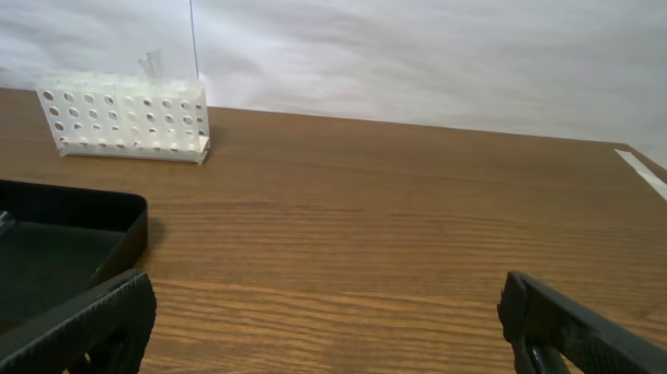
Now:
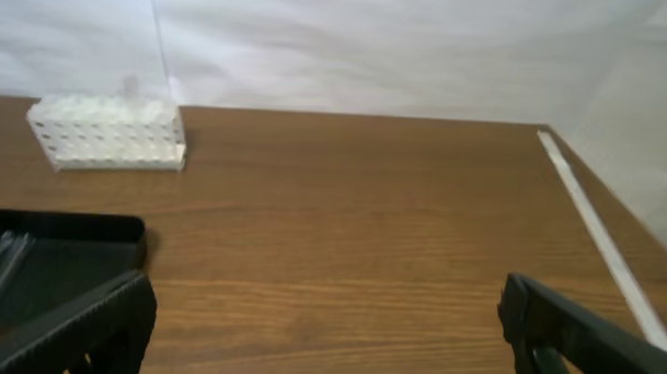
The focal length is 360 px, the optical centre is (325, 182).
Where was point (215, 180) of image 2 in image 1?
[239, 175]
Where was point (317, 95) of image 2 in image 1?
[358, 98]
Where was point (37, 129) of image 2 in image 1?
[46, 102]
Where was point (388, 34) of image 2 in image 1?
[442, 28]
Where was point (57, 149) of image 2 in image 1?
[64, 128]
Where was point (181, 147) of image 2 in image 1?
[204, 138]
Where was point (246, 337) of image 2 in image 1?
[267, 361]
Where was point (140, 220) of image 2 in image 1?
[143, 199]
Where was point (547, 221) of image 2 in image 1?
[659, 242]
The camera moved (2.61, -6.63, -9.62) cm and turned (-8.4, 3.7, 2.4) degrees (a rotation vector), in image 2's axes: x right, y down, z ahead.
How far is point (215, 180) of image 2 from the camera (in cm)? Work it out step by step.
Match in image 1: (239, 175)
Lens distortion: small
Corrected for the turn = (239, 175) rotated by (8.4, -3.7, -2.4) degrees = (211, 125)
Shift in y = 125 - 180 = -55 px
Pixels from centre = 125 - 182 = -57 px
Depth = (focal length * move down - pixels from centre * move ahead) / shift = (360 * (-6.63) - (-57) * (-9.62)) / (-55) = (-2386.8 - 548.34) / (-55) = -2935.14 / (-55) = 53.4 cm
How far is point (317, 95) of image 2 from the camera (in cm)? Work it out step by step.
Match in image 1: (358, 98)
Lens distortion: small
Corrected for the turn = (358, 98) rotated by (8.4, -3.7, -2.4) degrees = (331, 39)
Shift in y = 39 - 95 = -56 px
Pixels from centre = 39 - 182 = -143 px
Depth = (focal length * move down - pixels from centre * move ahead) / shift = (360 * (-6.63) - (-143) * (-9.62)) / (-56) = (-2386.8 - 1375.66) / (-56) = -3762.46 / (-56) = 67.2 cm
